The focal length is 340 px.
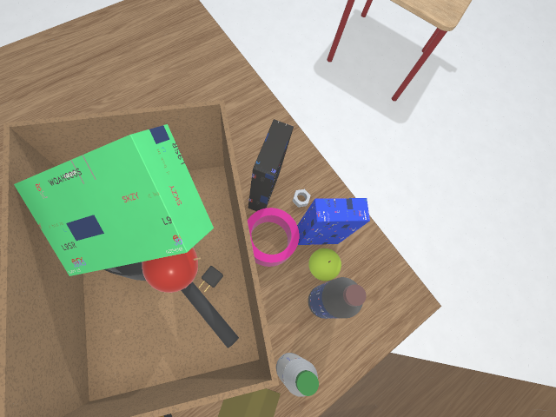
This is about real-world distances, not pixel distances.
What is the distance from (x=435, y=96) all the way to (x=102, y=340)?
5.820 feet

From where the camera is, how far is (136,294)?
2.016 feet

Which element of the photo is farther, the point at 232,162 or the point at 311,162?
the point at 311,162

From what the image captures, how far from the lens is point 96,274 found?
61.7cm

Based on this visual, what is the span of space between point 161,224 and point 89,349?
34.7 centimetres

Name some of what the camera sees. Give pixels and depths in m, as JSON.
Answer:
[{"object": "box", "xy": [332, 220], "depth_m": 0.523}, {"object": "nut", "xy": [304, 195], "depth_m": 0.710}, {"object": "bottle", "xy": [337, 299], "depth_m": 0.507}]

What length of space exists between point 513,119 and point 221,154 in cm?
174.0

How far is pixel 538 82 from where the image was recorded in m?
1.834

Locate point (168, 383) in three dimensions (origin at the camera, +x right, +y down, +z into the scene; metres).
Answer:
(-0.180, 0.290, 0.558)

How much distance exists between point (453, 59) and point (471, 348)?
57.04 inches

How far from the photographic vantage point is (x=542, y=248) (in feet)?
4.991

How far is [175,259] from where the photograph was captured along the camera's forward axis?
1.538ft

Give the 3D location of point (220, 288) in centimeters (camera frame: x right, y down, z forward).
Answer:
(-10.9, 15.1, 63.5)

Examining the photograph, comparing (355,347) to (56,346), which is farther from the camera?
(355,347)

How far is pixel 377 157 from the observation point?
1.565m

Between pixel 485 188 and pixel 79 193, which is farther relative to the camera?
pixel 485 188

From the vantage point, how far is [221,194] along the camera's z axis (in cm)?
69.4

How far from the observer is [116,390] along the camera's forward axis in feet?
1.852
